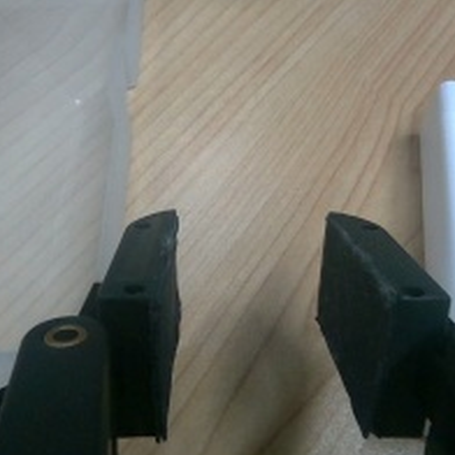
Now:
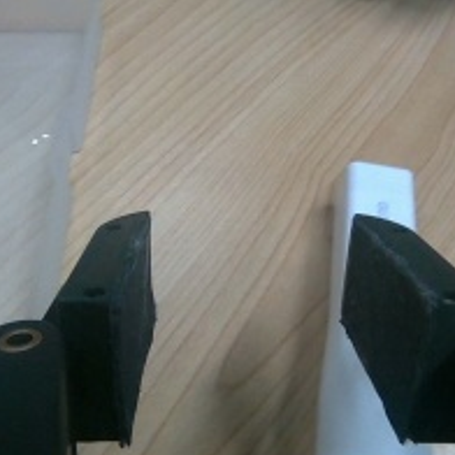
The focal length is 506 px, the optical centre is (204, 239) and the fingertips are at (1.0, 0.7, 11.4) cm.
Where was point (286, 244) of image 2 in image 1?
[368, 178]
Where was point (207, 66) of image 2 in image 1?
out of view
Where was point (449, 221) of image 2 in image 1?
out of view
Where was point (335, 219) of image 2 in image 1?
[422, 149]
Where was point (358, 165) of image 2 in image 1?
[452, 85]
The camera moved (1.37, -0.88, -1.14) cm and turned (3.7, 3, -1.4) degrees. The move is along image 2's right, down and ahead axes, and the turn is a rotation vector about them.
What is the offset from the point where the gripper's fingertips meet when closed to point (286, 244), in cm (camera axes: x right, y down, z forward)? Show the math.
Same point in image 1: (368, 178)
Lens distortion: small
With the camera's turn undone = (368, 178) rotated by (-3.7, -3, 1.4) degrees = (339, 215)
Disparity in x = 339 - 286 = 53 px
Pixels from centre = 339 - 204 = 135 px
Depth = (focal length · move right - pixels from centre · move ahead) / disparity = (506 · 1.37 - 135 · (-1.14)) / 53 = (693.22 - (-153.9)) / 53 = 847.12 / 53 = 16.0 cm
Right of the camera = (x - centre x) · depth / focal length = (286 - 204) · 16.0 / 506 = 2.6 cm
Down from the camera = (y - centre y) · depth / focal length = (244 - 239) · 16.0 / 506 = 0.2 cm
From the fingertips = (right, down, depth) - fingertips = (2.6, 0.2, 16.0) - (1.0, 0.7, 11.4) = (1.6, -0.5, 4.6) cm
Would closing now pinch that exact spot? no
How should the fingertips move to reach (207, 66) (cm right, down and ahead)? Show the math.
Same point in image 1: out of view, so can't triangulate
Depth by eye ≈ 20.6 cm
Right of the camera = (x - centre x) · depth / focal length = (207 - 204) · 20.6 / 506 = 0.1 cm
Down from the camera = (y - centre y) · depth / focal length = (66 - 239) · 20.6 / 506 = -7.0 cm
From the fingertips = (right, down, depth) - fingertips = (0.1, -7.0, 20.6) - (1.0, 0.7, 11.4) = (-0.9, -7.7, 9.2) cm
Would closing now pinch that exact spot? no
